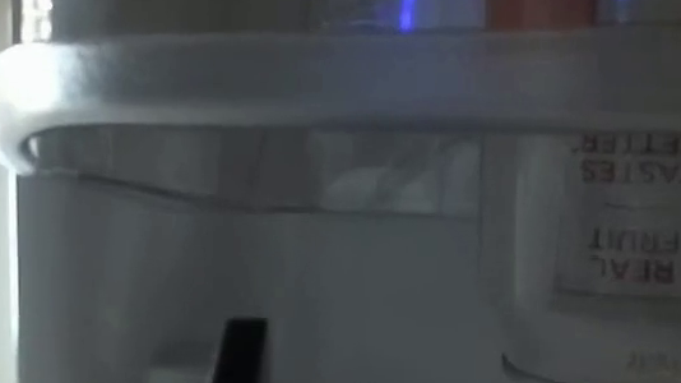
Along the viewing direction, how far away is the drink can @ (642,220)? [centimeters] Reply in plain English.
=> Seen from the camera, the drink can @ (642,220) lies at a depth of 16.0 centimeters.
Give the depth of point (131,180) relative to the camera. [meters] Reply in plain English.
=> From where the picture was taken, point (131,180) is about 0.212 meters away.
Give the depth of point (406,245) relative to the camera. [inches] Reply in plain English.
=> Point (406,245) appears at a camera distance of 9.7 inches.
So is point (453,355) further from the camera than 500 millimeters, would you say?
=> no
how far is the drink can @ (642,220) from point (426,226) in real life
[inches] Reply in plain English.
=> The direct distance between point (426,226) and the drink can @ (642,220) works out to 3.6 inches.
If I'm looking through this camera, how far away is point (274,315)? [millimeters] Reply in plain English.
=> The depth of point (274,315) is 256 millimeters.
